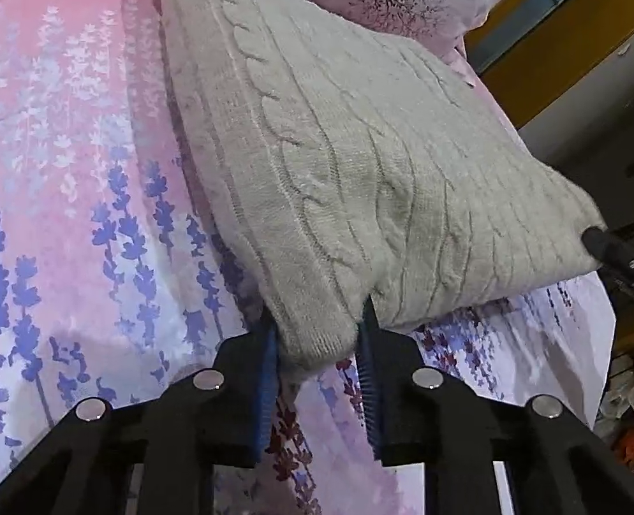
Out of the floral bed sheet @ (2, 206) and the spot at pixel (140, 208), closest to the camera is the floral bed sheet @ (2, 206).
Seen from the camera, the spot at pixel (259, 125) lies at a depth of 112 millimeters.
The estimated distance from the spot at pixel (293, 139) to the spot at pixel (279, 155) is 7 millimeters.
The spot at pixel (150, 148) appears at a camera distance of 138 millimeters.
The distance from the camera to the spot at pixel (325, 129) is 119 millimeters.
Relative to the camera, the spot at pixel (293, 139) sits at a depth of 113 millimeters.
